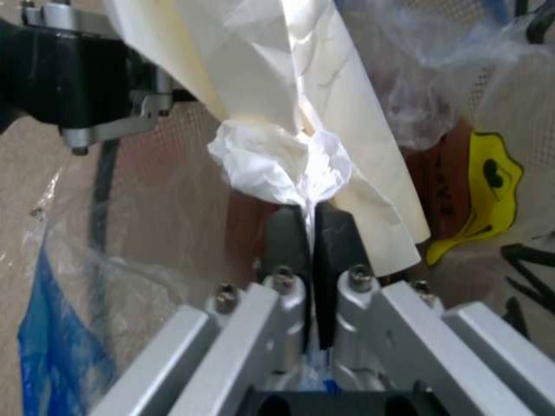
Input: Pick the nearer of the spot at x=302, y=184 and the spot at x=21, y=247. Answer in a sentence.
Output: The spot at x=302, y=184 is closer to the camera.
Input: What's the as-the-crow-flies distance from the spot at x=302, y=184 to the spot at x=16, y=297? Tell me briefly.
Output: roughly 26.2 inches
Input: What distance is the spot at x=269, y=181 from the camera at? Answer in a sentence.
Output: The spot at x=269, y=181 sits about 5.1 inches away.
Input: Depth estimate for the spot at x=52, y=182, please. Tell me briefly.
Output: Around 24.4 inches.
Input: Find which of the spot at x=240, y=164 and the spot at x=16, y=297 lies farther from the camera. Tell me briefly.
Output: Farther: the spot at x=16, y=297
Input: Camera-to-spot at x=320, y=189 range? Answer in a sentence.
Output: The depth is 5.1 inches.
